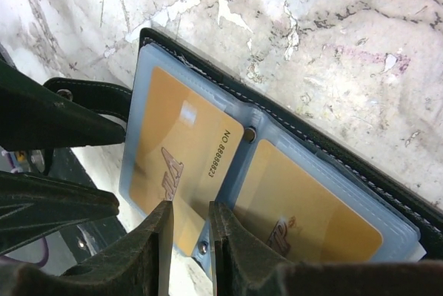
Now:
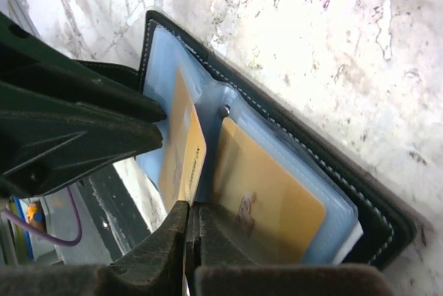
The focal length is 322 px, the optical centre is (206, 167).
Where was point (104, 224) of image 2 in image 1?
[81, 244]
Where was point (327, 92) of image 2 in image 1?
[394, 154]
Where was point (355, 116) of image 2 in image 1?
[427, 182]
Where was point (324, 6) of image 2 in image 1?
[401, 69]
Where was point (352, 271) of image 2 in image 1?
on the gripper
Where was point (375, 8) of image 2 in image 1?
out of view
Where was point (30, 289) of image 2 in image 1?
on the gripper
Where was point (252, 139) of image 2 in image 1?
moved
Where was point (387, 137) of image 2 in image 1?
out of view
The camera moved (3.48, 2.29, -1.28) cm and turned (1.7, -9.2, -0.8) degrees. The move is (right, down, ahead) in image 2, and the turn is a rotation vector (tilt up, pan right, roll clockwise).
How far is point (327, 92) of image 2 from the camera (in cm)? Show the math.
Same point in image 1: (394, 154)
Lens distortion: small
With the camera's turn undone = (394, 154) rotated by (-1.7, 9.2, 0.8) degrees = (471, 166)
Parallax in x = 471 - 327 = 144 px
Pixels from centre = 471 - 206 = 265 px
Depth = (focal length * move right - pixels from centre * move ahead) / parallax = (322 * 3.48 - 265 * (-1.28)) / 144 = (1120.56 - (-339.2)) / 144 = 1459.76 / 144 = 10.1 cm
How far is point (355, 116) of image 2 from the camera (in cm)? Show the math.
Same point in image 1: (427, 182)
Lens distortion: small
With the camera's turn undone = (427, 182) rotated by (-1.7, 9.2, 0.8) degrees = (514, 198)
Parallax in x = 514 - 355 = 159 px
Pixels from centre = 514 - 206 = 308 px
Depth = (focal length * move right - pixels from centre * move ahead) / parallax = (322 * 3.48 - 308 * (-1.28)) / 159 = (1120.56 - (-394.24)) / 159 = 1514.8 / 159 = 9.5 cm
